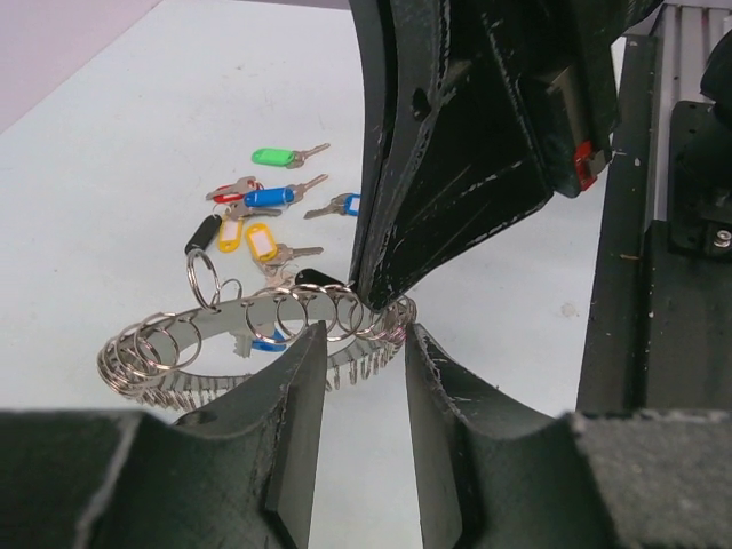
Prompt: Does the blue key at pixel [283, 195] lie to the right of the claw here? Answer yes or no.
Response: no

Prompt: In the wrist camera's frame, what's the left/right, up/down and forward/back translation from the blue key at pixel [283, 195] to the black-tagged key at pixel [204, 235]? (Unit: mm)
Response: 72 millimetres to the left, 39 millimetres down and 9 millimetres back

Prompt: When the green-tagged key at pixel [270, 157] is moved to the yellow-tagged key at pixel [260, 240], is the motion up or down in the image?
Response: down

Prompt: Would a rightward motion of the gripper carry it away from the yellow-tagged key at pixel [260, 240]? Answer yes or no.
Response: yes

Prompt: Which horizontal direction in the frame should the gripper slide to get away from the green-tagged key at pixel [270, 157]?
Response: right

